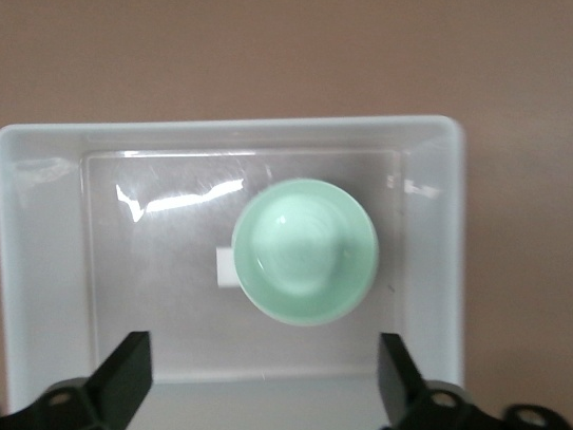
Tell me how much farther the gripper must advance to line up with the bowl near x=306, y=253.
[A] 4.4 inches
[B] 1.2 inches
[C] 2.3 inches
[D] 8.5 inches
D
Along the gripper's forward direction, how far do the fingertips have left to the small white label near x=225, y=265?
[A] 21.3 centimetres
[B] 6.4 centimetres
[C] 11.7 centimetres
A
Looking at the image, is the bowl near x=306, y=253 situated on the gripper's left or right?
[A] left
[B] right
B
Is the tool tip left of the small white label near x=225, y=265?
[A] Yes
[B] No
B
